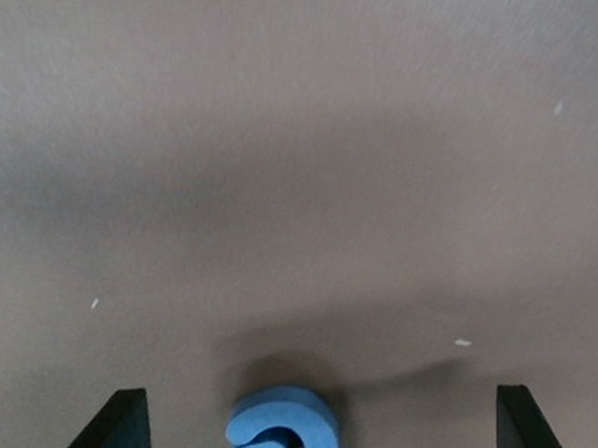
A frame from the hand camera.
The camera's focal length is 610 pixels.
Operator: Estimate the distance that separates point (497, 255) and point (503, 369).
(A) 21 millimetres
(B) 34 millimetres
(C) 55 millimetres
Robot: B
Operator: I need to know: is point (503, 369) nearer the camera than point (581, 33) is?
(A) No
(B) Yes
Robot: A
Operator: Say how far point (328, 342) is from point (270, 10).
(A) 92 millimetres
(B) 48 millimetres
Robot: A
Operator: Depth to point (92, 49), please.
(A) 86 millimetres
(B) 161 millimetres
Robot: B
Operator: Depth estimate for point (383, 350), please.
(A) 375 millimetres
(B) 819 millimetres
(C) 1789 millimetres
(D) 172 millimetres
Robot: D
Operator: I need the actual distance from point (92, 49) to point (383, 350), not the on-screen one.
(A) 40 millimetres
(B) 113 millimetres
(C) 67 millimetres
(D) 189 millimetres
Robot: B
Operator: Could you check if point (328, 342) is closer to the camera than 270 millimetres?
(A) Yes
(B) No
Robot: A
